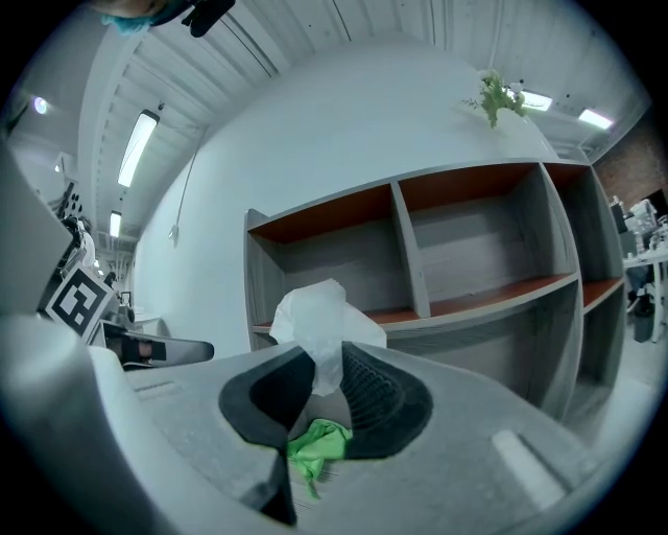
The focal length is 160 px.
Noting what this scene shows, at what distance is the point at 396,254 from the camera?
329mm

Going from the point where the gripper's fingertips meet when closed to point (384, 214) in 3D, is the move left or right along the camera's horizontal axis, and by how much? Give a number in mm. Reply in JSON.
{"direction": "right", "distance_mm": 118}

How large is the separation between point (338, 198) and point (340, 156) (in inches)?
10.41

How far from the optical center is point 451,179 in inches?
8.01

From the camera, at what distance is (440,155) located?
0.31 metres

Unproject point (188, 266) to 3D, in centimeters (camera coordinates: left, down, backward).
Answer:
(77.8, 0.5, -67.1)

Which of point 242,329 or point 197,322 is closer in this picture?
point 242,329

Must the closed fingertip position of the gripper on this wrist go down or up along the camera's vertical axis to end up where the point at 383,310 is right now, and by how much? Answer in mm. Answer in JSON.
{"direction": "down", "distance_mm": 36}

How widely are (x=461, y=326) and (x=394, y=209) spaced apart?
264mm

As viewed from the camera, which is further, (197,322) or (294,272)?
(197,322)

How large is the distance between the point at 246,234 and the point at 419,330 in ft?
1.34

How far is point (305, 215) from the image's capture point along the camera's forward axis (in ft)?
0.95

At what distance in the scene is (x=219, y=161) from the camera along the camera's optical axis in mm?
689

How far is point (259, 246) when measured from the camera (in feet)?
1.13

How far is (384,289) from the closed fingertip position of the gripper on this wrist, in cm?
25.1

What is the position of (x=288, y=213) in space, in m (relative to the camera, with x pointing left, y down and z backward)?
(0.082, -0.096, -0.275)

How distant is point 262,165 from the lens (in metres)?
0.53

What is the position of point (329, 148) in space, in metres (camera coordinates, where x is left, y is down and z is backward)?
(0.012, -0.362, -0.422)

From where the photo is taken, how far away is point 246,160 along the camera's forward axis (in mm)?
577

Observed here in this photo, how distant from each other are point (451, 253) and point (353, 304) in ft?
0.79

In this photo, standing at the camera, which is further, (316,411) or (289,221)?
(316,411)

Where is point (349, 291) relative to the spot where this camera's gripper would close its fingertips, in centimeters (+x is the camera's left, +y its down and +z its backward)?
(-4.3, 0.4, -25.1)

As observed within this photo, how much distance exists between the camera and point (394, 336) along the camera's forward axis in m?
0.30

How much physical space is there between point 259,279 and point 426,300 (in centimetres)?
31.7

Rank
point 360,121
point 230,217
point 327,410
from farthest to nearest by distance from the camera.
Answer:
point 230,217
point 360,121
point 327,410

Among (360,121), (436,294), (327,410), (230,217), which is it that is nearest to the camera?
(436,294)

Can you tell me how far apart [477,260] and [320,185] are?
0.43m
